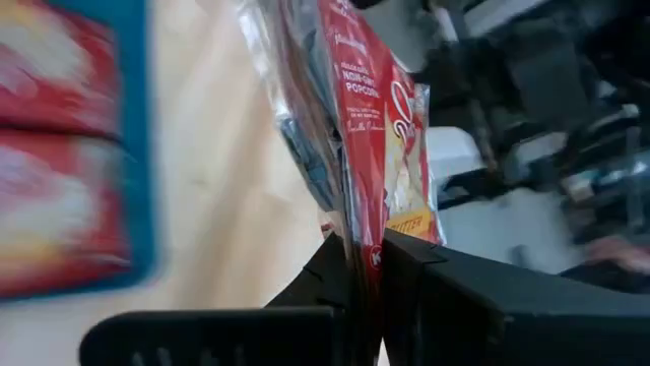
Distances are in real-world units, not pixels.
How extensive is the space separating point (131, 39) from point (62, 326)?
23.3cm

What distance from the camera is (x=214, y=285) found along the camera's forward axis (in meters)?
0.307

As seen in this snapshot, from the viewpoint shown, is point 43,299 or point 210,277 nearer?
point 43,299

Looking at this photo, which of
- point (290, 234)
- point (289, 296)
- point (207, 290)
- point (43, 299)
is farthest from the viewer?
point (290, 234)

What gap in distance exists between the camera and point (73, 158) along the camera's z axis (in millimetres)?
221

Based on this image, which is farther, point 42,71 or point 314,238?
point 314,238

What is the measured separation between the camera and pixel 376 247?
3.39 inches

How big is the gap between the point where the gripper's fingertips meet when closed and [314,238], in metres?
0.327

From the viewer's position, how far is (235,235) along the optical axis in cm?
34.5

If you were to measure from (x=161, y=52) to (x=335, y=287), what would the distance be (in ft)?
1.276

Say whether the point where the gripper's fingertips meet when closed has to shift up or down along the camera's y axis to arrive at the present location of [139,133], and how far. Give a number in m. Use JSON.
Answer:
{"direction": "up", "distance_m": 0.062}

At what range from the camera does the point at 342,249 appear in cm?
8.6

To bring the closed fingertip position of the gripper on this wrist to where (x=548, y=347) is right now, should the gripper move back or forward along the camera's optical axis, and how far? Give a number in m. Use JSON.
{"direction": "back", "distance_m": 0.074}

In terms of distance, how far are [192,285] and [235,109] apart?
221 millimetres

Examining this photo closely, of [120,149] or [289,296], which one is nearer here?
[289,296]

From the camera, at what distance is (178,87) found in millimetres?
361

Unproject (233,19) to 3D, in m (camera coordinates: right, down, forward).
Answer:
(-0.134, -0.235, 0.463)

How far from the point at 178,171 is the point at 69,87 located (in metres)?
0.112

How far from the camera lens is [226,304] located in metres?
0.310

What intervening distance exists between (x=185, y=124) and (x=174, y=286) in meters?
0.168

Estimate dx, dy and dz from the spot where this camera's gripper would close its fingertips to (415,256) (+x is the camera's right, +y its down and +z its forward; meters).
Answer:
(0.009, -0.004, -0.038)

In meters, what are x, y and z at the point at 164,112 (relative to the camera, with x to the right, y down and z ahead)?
(-0.169, -0.076, 0.337)

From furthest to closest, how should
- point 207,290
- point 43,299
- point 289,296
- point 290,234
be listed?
point 290,234 > point 207,290 > point 43,299 > point 289,296

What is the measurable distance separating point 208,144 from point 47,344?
0.218 metres

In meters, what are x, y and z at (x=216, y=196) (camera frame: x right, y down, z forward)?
(-0.117, 0.011, 0.345)

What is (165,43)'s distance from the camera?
369 millimetres

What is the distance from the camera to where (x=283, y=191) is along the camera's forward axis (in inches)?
16.61
